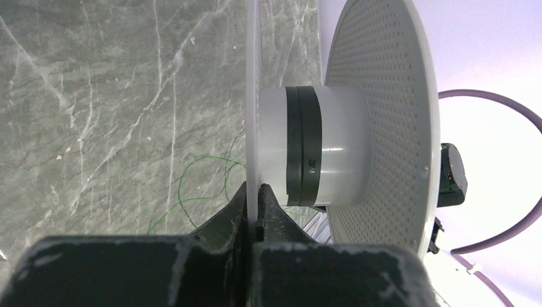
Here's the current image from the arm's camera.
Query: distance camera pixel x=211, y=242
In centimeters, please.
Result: 7.4cm from the camera.
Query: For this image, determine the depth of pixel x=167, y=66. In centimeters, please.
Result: Its depth is about 34.1cm.
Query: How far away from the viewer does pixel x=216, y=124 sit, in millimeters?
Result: It's about 417mm away.
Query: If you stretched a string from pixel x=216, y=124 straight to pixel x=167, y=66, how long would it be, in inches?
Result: Approximately 4.3in.
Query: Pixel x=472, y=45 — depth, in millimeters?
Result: About 502mm.
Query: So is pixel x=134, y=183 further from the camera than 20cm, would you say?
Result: Yep
